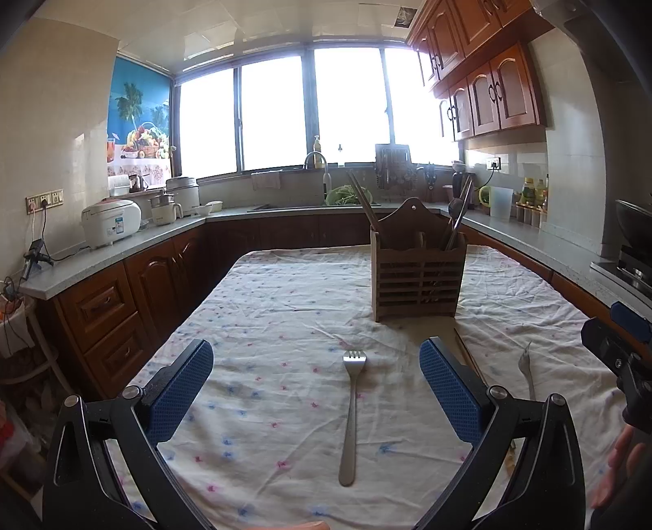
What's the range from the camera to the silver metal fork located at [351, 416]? 21.8 cm or so.
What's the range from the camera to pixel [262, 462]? 16.8 cm or so.
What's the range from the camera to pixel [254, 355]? 32.0 cm or so.
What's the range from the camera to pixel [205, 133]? 198.7 cm or so.
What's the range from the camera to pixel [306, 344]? 33.8 cm or so.
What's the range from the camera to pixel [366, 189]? 163.2 cm or so.
